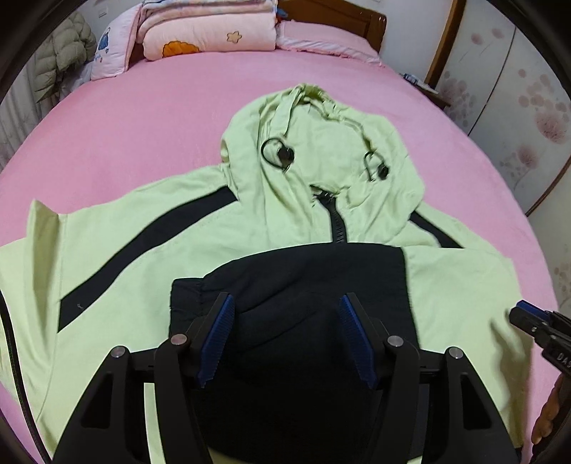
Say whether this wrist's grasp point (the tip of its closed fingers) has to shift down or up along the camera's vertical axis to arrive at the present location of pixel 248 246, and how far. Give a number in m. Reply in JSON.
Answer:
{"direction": "up", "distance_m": 0.031}

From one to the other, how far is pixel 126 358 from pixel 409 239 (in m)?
0.230

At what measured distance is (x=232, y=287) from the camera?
14.1 centimetres

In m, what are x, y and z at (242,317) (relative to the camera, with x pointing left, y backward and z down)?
(0.027, -0.133, 0.049)

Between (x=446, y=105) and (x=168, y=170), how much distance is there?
1786 millimetres

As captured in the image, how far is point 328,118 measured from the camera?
0.916 feet

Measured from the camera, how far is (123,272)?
0.445 ft

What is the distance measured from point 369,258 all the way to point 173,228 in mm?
160

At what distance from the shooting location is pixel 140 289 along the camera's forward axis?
132mm

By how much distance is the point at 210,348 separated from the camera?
0.077 metres

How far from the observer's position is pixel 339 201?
0.652ft

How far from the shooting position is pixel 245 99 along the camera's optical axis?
1.126 feet

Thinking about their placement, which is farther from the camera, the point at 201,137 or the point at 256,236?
the point at 201,137

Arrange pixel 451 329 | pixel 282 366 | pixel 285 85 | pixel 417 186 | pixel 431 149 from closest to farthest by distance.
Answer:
pixel 282 366 < pixel 451 329 < pixel 417 186 < pixel 431 149 < pixel 285 85

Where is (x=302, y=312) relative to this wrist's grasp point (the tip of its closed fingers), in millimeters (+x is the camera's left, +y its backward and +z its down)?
(-13, -10, 12)

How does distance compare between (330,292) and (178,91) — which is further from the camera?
(178,91)

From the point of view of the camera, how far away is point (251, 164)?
196 mm

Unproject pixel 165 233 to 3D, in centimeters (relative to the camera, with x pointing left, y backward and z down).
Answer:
(9.7, -16.0, -0.7)

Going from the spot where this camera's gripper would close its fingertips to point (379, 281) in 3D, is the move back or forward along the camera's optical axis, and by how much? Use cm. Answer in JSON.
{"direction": "forward", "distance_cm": 2.5}

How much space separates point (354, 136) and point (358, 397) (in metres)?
0.273

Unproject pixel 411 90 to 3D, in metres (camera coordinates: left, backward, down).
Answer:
(-0.571, -0.676, -0.676)

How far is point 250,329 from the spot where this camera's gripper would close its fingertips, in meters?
0.029

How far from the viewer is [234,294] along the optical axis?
5.50 inches

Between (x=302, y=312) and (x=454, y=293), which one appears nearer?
(x=302, y=312)

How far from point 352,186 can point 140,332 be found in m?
0.222

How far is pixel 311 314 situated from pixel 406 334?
0.078 metres

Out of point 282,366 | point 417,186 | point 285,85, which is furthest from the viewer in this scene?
point 285,85
